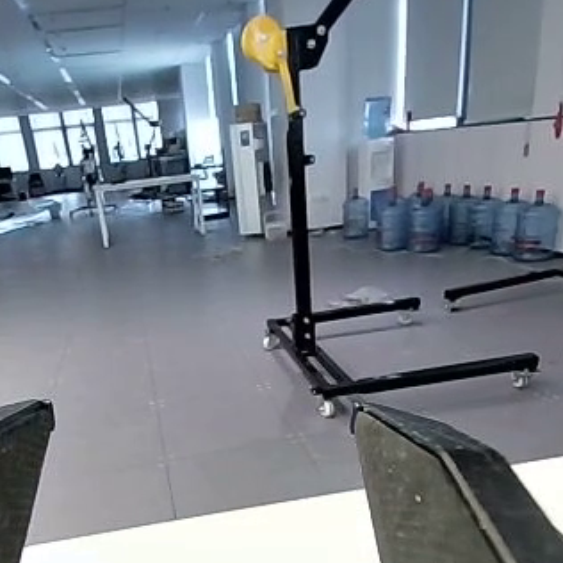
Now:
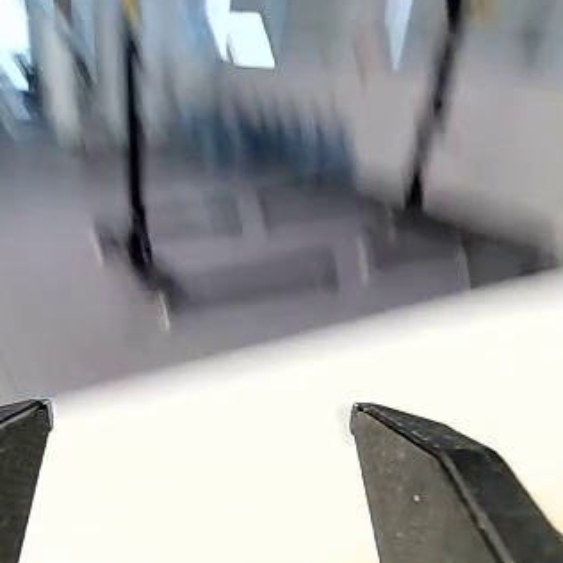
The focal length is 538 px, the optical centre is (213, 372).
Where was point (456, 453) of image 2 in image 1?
on the gripper
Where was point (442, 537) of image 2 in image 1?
on the gripper
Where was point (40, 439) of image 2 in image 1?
on the gripper
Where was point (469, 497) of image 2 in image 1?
on the gripper
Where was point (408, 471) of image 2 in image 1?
on the gripper
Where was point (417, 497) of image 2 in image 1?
on the gripper
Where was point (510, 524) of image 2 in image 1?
on the gripper
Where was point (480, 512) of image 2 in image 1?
on the gripper
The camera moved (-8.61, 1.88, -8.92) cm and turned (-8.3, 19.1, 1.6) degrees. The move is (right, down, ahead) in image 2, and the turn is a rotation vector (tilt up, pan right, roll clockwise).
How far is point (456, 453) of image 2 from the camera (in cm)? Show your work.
Same point in image 1: it moves with the camera, so can't triangulate
Estimated depth ≈ 7.1 cm
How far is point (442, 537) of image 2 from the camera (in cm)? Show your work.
Same point in image 1: it moves with the camera, so can't triangulate
Estimated depth ≈ 6.8 cm
